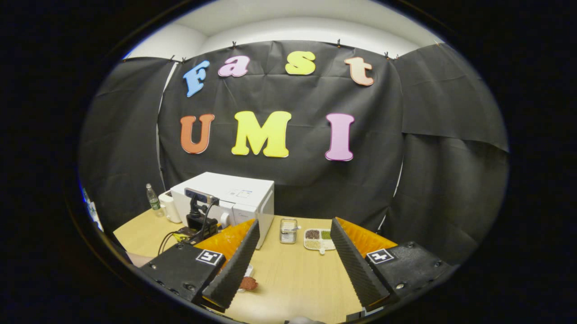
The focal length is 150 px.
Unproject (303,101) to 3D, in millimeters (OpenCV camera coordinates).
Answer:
(75, -436, 760)

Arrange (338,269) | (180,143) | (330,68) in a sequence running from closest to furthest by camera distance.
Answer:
1. (338,269)
2. (330,68)
3. (180,143)

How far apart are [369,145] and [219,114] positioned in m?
0.954

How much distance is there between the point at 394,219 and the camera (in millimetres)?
678

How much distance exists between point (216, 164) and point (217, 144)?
0.149 m

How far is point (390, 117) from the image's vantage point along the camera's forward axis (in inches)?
26.65

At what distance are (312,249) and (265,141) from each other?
701 millimetres

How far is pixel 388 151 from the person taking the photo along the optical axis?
28.37 inches

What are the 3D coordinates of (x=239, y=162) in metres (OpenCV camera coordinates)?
(-0.321, -0.024, 0.853)

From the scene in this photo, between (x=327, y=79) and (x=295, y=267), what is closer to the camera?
(x=295, y=267)

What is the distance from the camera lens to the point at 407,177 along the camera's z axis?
0.631m

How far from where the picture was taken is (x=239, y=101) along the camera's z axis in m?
0.781

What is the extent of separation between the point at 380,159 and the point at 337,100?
47.5cm

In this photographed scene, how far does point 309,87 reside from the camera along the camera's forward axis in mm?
736

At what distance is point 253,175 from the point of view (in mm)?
868

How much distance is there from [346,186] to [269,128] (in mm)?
607

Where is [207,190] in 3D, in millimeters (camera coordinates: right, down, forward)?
(-361, 120, 532)

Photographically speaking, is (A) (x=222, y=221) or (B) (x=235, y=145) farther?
(B) (x=235, y=145)

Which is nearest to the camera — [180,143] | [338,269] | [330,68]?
[338,269]

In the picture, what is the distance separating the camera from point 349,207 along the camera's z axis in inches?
32.61

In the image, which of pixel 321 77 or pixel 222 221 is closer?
pixel 222 221

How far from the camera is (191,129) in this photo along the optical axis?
2.672 ft

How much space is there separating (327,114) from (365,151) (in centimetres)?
33.0
